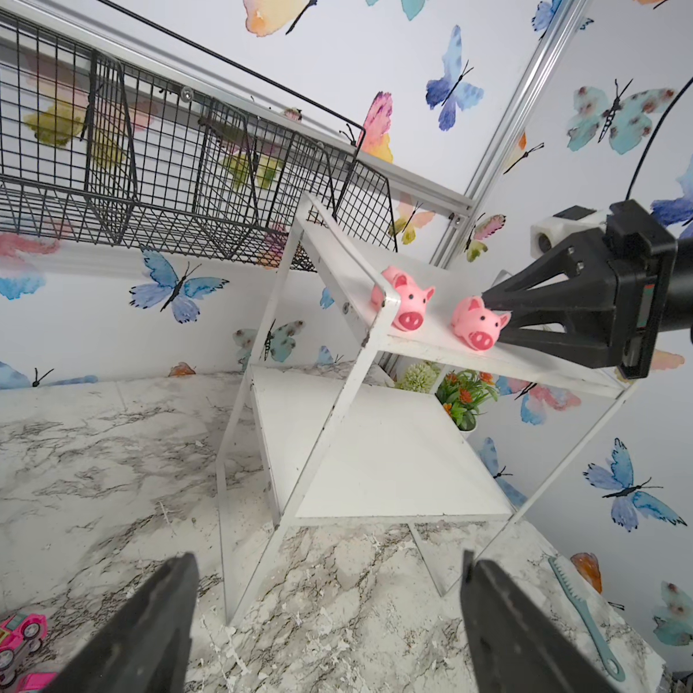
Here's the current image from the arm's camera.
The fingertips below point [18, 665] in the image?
No.
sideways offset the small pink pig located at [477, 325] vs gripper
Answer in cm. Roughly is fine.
Estimate: 10 centimetres to the right.
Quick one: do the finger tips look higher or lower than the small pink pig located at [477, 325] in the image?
The finger tips are lower in the image.
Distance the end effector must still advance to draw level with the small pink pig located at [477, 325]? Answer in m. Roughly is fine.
That'd be 0.18 metres.
